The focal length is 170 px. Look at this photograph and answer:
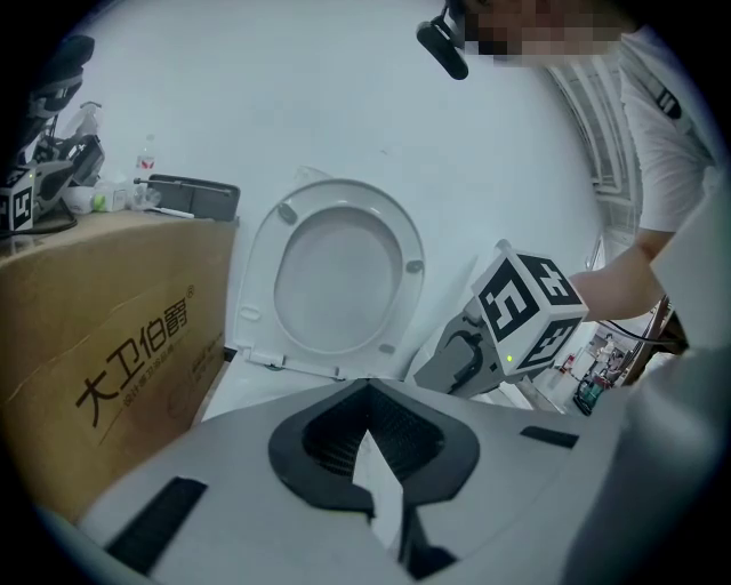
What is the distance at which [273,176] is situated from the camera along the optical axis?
0.471m

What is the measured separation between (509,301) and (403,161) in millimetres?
653

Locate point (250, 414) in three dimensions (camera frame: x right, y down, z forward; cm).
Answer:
(-5.3, 5.6, 6.2)

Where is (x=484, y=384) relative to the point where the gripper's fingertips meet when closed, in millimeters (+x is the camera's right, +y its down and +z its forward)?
(121, 45, 43)

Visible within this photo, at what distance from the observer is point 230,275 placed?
55.1cm

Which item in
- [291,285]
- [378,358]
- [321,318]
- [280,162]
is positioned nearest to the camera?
[291,285]

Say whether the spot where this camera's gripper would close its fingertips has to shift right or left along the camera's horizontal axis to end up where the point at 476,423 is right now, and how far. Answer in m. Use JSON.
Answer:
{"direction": "right", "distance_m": 0.039}

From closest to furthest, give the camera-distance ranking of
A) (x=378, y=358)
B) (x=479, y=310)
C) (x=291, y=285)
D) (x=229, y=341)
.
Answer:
(x=479, y=310), (x=291, y=285), (x=378, y=358), (x=229, y=341)

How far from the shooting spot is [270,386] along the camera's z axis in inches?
12.57

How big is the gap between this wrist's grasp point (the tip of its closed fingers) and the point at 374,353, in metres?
0.293

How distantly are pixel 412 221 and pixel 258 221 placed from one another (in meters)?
0.507

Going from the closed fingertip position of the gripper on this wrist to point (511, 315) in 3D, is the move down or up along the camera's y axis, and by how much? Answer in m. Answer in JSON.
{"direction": "up", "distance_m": 0.036}

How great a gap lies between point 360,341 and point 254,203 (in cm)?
56.2

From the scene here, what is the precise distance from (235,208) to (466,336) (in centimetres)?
58.4

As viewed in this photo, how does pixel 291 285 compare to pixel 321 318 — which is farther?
pixel 321 318

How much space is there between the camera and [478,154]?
1.878 ft

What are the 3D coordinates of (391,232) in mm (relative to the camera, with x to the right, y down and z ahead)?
(51, -122, 329)

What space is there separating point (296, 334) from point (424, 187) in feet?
2.189

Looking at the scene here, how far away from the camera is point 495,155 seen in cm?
58.6

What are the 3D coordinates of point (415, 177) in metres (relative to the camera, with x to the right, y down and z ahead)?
(0.188, -0.440, 0.568)

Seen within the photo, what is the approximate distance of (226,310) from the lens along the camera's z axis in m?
0.590

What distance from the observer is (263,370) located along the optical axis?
33.7 centimetres

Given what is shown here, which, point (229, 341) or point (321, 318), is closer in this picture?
point (321, 318)

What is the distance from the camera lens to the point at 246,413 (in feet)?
0.202

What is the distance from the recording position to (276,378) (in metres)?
0.339

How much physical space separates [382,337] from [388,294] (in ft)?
0.327

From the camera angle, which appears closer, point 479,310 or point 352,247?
point 479,310
